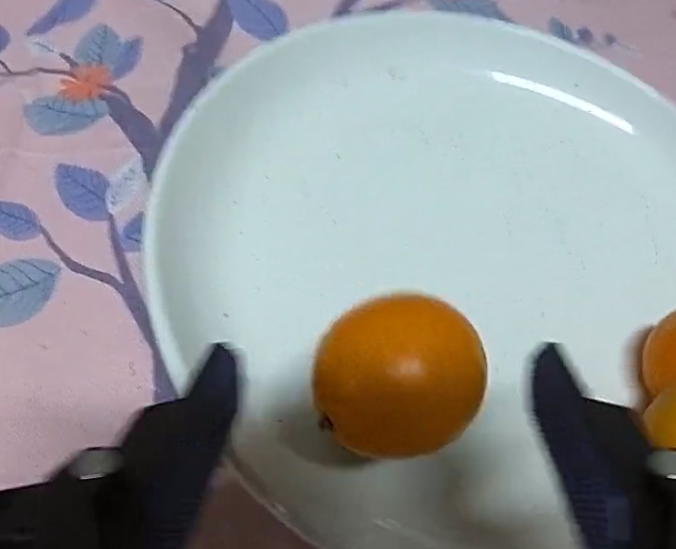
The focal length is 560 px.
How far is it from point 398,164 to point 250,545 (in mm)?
154

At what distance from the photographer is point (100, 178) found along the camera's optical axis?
0.205 m

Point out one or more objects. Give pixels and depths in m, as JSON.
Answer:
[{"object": "orange", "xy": [400, 374], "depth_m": 0.132}, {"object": "white plate", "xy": [481, 180], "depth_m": 0.226}]

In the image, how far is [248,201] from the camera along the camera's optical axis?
0.198 meters

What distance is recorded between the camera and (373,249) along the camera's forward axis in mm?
201

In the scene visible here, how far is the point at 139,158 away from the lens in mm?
211

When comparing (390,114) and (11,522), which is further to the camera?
(390,114)

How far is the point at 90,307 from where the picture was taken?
17.6 cm

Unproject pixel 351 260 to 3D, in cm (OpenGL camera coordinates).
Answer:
(0.5, 0.5, -19.7)

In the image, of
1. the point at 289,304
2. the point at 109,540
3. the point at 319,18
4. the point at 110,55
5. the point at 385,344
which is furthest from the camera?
the point at 319,18

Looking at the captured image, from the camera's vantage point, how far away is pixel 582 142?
0.243 m

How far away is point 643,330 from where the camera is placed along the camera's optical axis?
0.632ft

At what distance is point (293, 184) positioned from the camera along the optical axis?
0.210m

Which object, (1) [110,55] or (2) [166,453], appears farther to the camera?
(1) [110,55]

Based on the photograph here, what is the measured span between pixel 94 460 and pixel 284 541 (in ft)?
0.273

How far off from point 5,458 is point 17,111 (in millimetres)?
155

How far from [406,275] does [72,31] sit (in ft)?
0.700

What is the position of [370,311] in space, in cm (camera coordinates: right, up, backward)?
(0.8, -0.9, -14.3)
